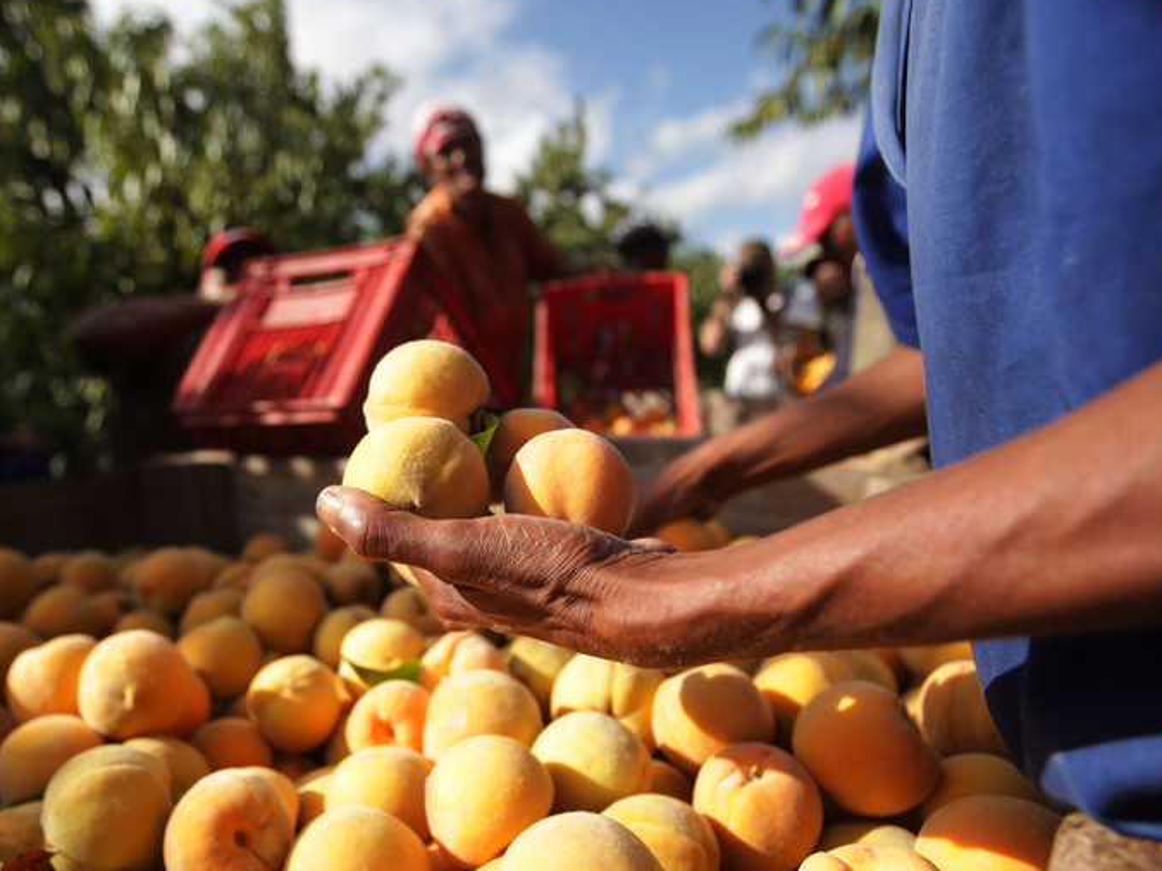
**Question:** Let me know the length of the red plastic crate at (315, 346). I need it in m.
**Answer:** 0.40 meters end to end.

